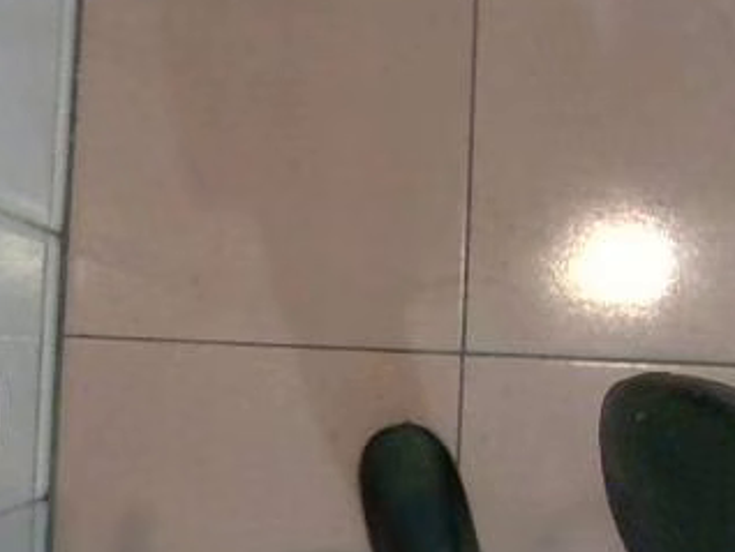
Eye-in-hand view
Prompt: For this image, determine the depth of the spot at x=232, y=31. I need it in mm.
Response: roughly 729 millimeters

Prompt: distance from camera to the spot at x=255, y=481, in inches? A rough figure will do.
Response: roughly 28 inches

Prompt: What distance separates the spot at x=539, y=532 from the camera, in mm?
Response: roughly 685 millimeters

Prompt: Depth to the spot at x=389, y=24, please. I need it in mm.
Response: roughly 714 millimeters

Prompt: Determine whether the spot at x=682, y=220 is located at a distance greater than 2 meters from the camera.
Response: no

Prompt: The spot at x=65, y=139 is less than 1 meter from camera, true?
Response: yes

